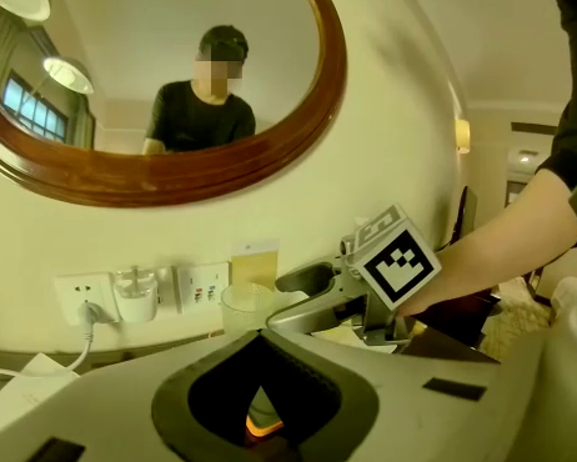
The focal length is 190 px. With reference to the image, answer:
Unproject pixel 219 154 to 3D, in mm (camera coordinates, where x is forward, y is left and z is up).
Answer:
(250, 98, 113)

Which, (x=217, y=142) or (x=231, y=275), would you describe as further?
(x=231, y=275)

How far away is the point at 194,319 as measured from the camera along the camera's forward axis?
0.293 m

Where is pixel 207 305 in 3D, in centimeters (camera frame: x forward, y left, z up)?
(30.3, 14.1, -13.4)

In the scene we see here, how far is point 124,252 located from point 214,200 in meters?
0.160

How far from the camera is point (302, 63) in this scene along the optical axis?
1.064ft

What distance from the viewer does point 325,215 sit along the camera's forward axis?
1.456ft

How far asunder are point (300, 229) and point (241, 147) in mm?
206

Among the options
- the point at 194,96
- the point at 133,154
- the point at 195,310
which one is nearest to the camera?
the point at 133,154

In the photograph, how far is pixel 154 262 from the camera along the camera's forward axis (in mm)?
240

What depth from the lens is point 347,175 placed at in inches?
18.47

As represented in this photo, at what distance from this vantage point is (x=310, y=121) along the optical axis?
13.17 inches

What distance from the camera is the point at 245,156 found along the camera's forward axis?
10.75 inches

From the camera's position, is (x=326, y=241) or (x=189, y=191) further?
(x=326, y=241)

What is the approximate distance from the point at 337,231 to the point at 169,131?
0.419m

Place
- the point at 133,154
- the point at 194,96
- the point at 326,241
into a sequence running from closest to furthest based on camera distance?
the point at 133,154 → the point at 194,96 → the point at 326,241

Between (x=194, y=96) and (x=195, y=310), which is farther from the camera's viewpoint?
(x=195, y=310)

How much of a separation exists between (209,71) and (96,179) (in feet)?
0.741

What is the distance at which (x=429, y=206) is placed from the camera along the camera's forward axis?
99.7cm

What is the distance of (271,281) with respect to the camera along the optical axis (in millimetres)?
385

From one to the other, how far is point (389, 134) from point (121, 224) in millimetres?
752

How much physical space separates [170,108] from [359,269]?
30.7cm

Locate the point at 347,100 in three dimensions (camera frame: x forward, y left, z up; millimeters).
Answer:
(428, -159, 330)
